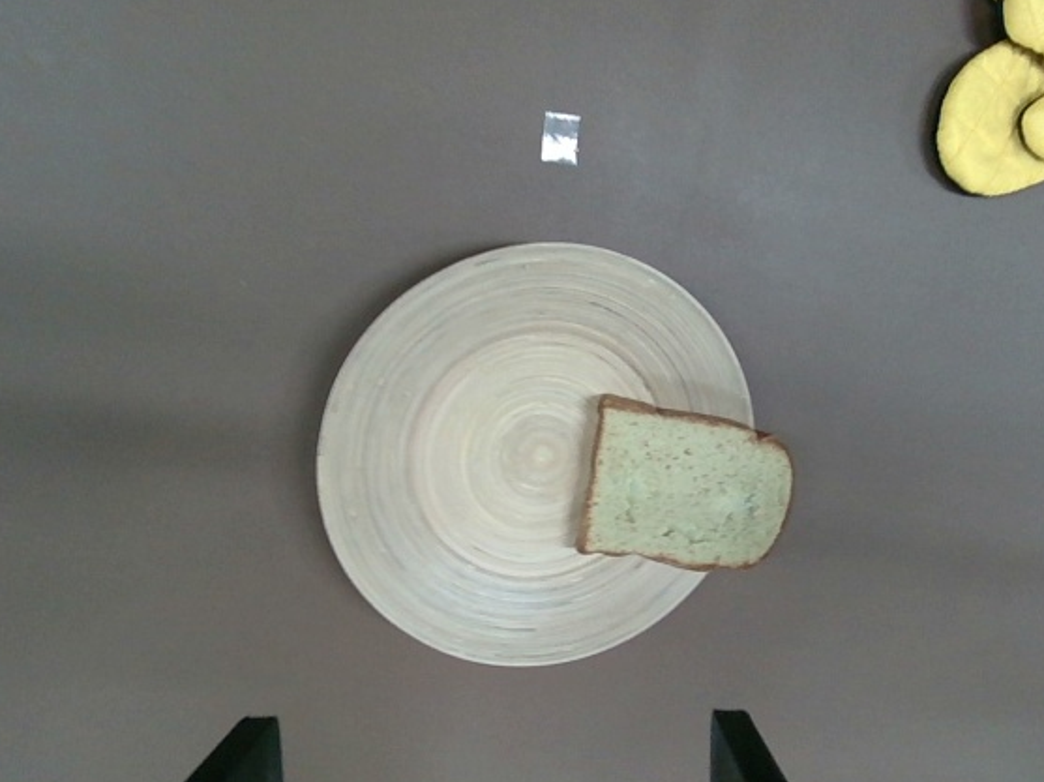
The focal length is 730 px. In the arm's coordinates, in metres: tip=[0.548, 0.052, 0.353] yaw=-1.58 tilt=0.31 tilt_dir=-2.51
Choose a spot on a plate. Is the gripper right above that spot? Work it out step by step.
Plate: at (458, 417)
Spot straight below the gripper: (431, 381)
Gap right in the image ~ 0.016 m
Gap up in the image ~ -0.028 m
Image right, in the arm's axes = (cos(yaw), sin(yaw)) = (cos(-1.58), sin(-1.58)) = (-0.009, -1.000)
Image up, in the arm's axes = (-sin(yaw), cos(yaw)) = (1.000, -0.009)
Move = gap right * image right + gap up * image up = 0.016 * (-0.009, -1.000) + (-0.028) * (1.000, -0.009) = (-0.028, -0.016) m
New position = tip + move = (0.548, 0.052) + (-0.028, -0.016) = (0.520, 0.036) m
Length of the move = sqrt((-0.028)**2 + (-0.016)**2) = 0.032 m
Lined up (within 0.02 m)? 0.032 >= 0.02, so no
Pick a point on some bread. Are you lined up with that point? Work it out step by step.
Bread: at (686, 486)
Spot straight below the gripper: (431, 381)
Gap right in the image ~ 0.171 m
Gap up in the image ~ -0.079 m
Image right, in the arm's axes = (cos(yaw), sin(yaw)) = (cos(-1.58), sin(-1.58)) = (-0.009, -1.000)
Image up, in the arm's axes = (-sin(yaw), cos(yaw)) = (1.000, -0.009)
Move = gap right * image right + gap up * image up = 0.171 * (-0.009, -1.000) + (-0.079) * (1.000, -0.009) = (-0.081, -0.170) m
New position = tip + move = (0.548, 0.052) + (-0.081, -0.170) = (0.467, -0.118) m
Length of the move = sqrt((-0.081)**2 + (-0.170)**2) = 0.188 m
Lined up (within 0.02 m)? 0.188 >= 0.02, so no
